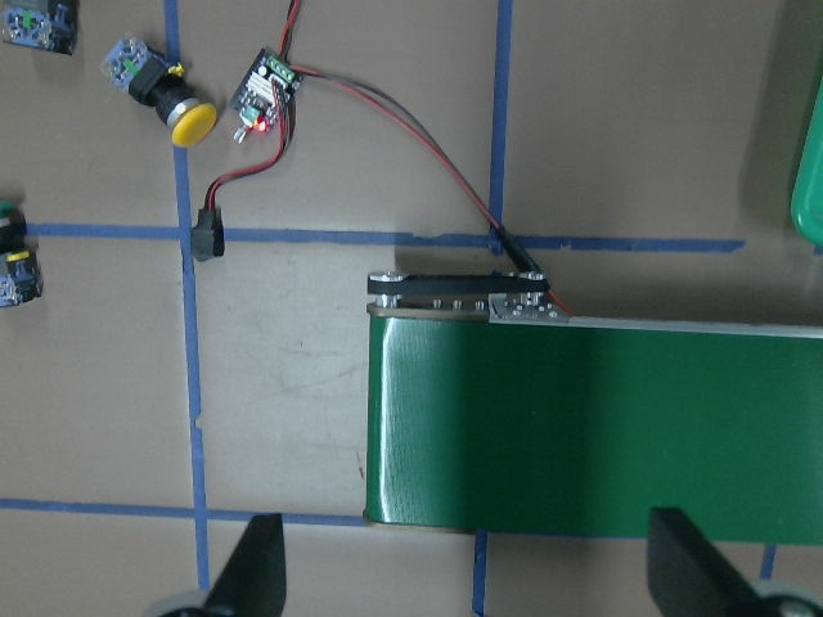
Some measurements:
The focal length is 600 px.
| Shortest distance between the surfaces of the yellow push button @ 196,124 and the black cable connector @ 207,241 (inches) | 1.8 |
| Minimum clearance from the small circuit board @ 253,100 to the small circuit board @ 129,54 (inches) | 1.8 |
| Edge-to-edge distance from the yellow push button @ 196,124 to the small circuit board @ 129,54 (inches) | 1.4 |
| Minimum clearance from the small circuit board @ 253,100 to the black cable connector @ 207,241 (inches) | 2.0 |
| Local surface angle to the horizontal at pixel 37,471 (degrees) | 0 |
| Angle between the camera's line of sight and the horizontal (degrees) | 78 |
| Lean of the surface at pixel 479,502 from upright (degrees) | 89 |
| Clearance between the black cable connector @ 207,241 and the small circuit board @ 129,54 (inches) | 3.6 |
